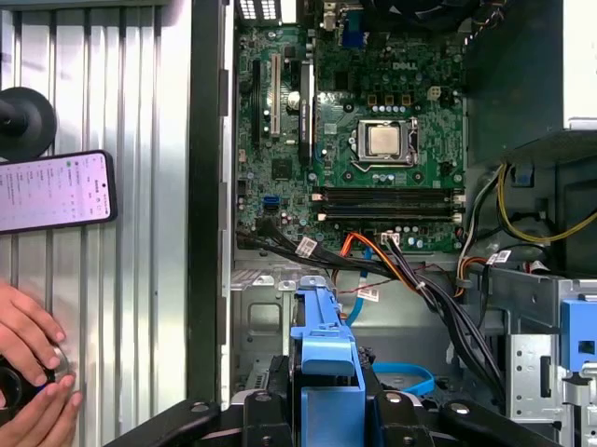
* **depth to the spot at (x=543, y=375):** 9.8 in
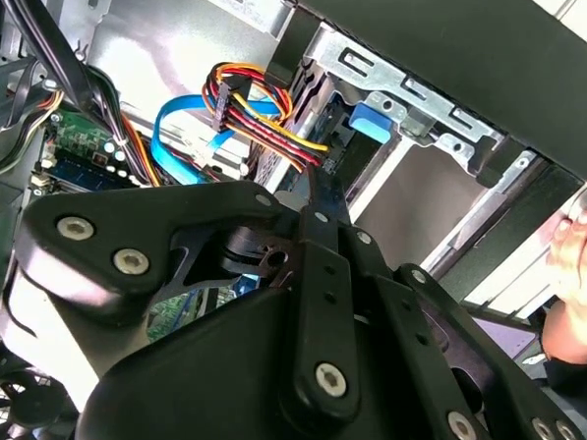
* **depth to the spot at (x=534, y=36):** 4.8 in
